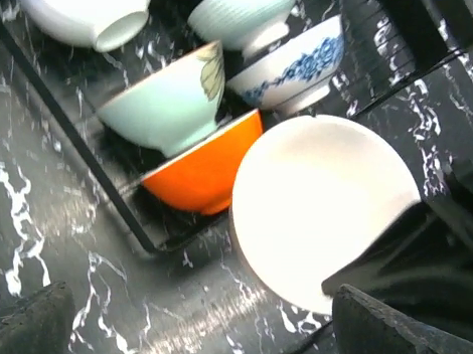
<question>If you measured the blue-and-white patterned bowl near (283, 83) with a tape, what would you get along its longest side?
A) 9.5 centimetres
B) 17.0 centimetres</question>
<answer>A) 9.5 centimetres</answer>
<question>What is the depth value of the blue-and-white patterned bowl near (283, 83)?
A) 37.8 centimetres
B) 75.7 centimetres</question>
<answer>A) 37.8 centimetres</answer>
